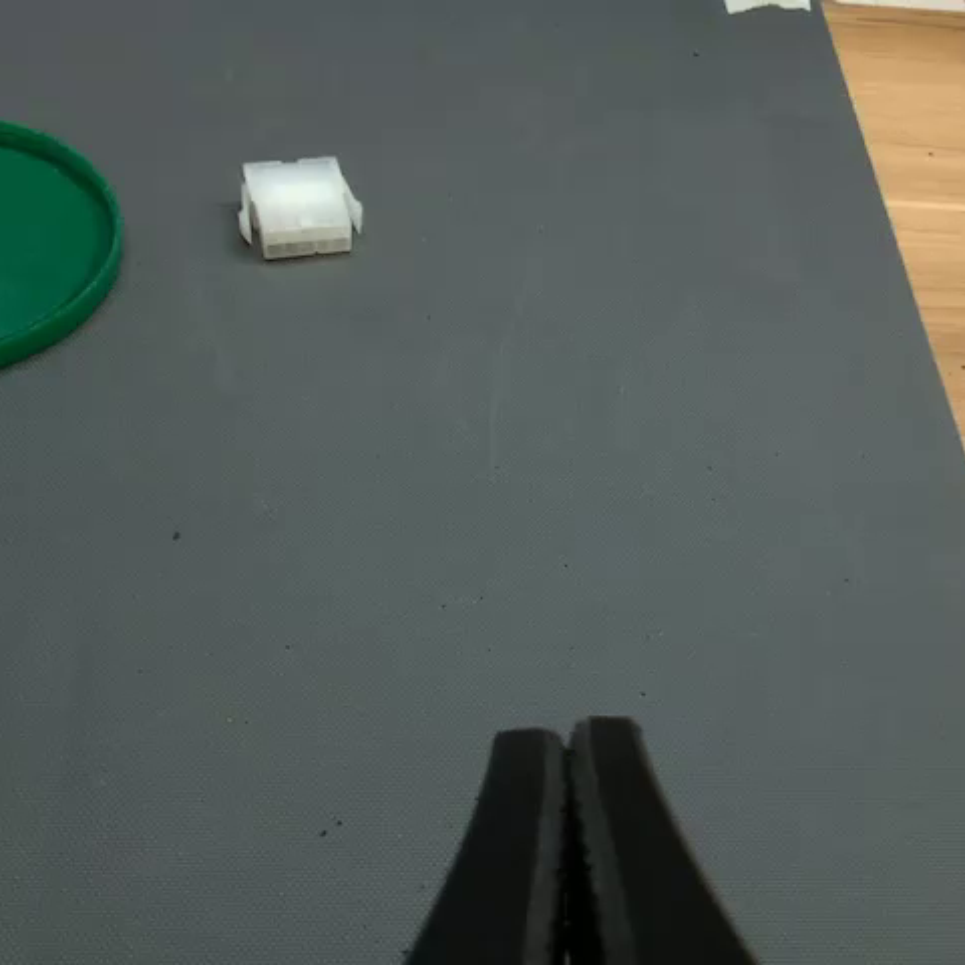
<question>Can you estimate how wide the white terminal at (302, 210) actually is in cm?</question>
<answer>3.1</answer>
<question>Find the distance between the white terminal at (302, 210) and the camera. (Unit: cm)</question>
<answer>30.9</answer>
